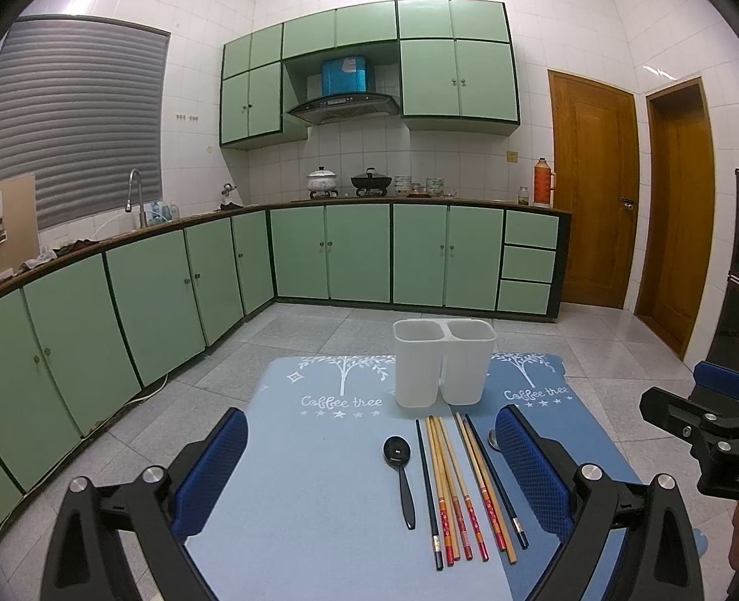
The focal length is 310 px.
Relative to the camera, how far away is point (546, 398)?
45.5 centimetres

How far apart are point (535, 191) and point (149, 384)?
261.6 cm

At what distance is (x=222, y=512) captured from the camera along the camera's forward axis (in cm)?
26.8

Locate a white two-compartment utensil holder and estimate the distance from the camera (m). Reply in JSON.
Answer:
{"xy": [444, 361], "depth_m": 0.438}

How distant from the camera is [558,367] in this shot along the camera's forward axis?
0.566 meters

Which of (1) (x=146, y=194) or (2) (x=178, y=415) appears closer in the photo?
(2) (x=178, y=415)

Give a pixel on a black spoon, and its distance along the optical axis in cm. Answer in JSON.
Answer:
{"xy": [401, 466], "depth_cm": 34.2}

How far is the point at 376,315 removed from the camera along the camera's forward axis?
2138mm

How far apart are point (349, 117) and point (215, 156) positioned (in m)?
1.179

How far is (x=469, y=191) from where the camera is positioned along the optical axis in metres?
2.267

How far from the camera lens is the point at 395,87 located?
2114mm

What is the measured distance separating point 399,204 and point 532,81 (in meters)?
1.636

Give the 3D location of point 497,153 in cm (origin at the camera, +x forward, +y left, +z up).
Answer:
(209.9, -100.6, 117.8)

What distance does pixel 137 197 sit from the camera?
150.5 cm

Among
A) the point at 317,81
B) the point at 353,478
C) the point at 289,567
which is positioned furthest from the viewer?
the point at 317,81

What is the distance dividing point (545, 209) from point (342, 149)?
1678 millimetres

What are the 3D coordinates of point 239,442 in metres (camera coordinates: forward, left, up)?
(0.098, 0.048, -0.052)

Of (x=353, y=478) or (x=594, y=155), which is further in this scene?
(x=594, y=155)

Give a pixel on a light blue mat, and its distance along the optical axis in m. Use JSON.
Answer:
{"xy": [291, 506], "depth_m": 0.290}

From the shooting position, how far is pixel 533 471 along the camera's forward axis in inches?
2.92
